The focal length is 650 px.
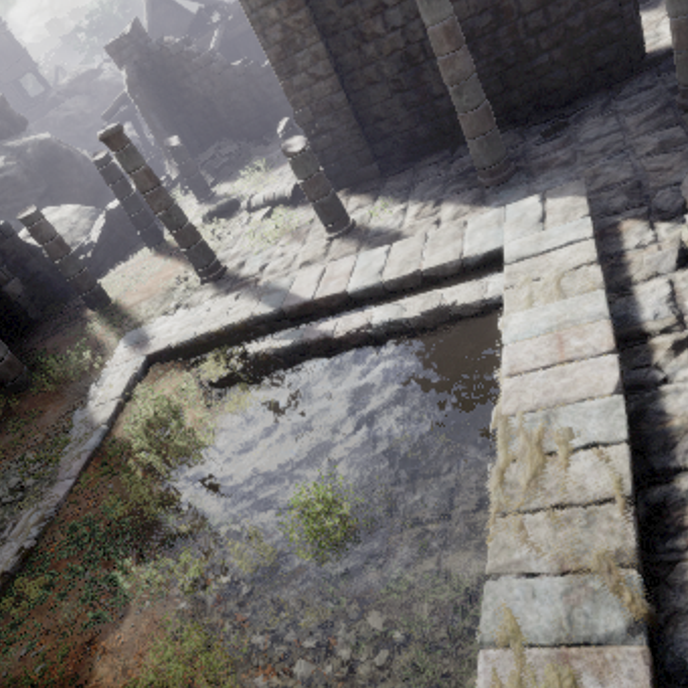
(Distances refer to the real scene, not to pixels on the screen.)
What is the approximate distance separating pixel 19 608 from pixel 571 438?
7.69 m

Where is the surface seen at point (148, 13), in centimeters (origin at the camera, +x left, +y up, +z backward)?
(993, 1655, -3357)

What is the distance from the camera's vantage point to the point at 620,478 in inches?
227

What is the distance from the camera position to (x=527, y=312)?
8328 mm

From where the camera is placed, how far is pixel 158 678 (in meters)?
6.83

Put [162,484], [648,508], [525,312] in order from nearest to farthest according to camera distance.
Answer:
[648,508] → [525,312] → [162,484]

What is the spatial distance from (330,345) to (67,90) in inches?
1721

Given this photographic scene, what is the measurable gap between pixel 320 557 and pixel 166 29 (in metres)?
34.8

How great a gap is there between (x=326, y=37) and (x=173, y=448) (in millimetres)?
9546

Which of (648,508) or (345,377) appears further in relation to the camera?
(345,377)

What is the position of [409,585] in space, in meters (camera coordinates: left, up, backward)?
(-0.67, -2.52, -6.56)

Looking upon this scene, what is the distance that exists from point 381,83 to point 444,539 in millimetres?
11326

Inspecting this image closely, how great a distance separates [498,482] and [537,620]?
1.49 metres

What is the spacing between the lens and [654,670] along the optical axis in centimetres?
459

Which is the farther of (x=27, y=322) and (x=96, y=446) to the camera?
(x=27, y=322)

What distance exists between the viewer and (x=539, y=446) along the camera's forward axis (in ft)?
21.3

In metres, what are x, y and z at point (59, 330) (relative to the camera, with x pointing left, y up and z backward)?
(7.31, 0.29, -16.33)

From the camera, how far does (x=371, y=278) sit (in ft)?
36.7

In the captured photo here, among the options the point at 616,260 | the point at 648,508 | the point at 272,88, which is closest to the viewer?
the point at 648,508

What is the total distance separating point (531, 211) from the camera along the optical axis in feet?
34.2

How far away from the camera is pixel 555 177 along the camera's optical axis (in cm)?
1176

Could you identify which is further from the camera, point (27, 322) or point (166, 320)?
point (27, 322)

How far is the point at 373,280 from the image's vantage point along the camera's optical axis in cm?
1109
